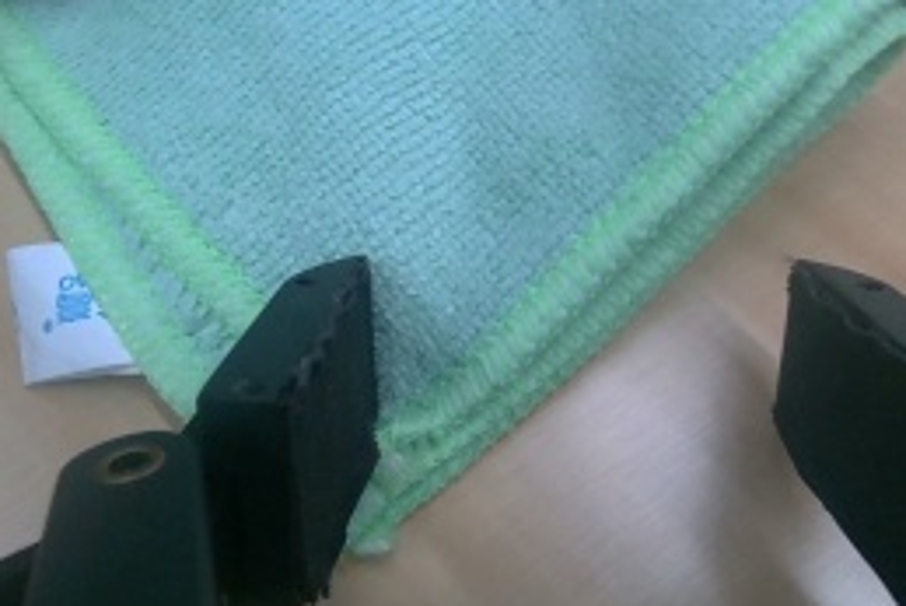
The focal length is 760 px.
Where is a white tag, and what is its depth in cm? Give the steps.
Pixel: (68, 338)
Opposite edges: (62, 248), (79, 376)
Size in the image = sqrt((79 - 62)^2 + (376 - 248)^2) = 129 px
Actual size ≈ 1.9 cm
Distance = focal length * actual size / size in the image = 760 * 1.9 / 129 = 11.2 cm
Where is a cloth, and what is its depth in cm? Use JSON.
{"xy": [470, 64], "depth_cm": 11.7}
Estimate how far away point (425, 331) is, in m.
0.093
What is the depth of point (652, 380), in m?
0.112
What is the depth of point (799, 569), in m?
0.101
